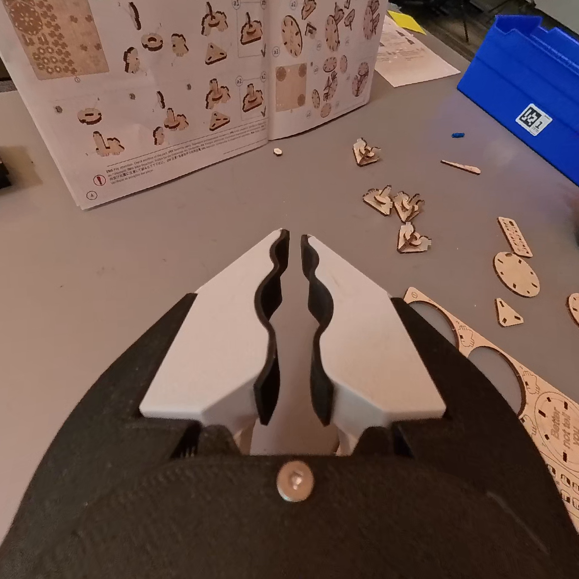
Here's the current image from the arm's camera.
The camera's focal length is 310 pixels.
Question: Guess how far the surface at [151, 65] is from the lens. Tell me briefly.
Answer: Roughly 0.194 m.

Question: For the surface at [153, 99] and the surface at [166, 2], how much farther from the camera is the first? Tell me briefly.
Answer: Approximately 0.027 m.

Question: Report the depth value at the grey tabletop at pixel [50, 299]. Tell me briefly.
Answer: 0.186 m or so.

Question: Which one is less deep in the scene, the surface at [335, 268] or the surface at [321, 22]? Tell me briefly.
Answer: Looks like the surface at [335, 268].

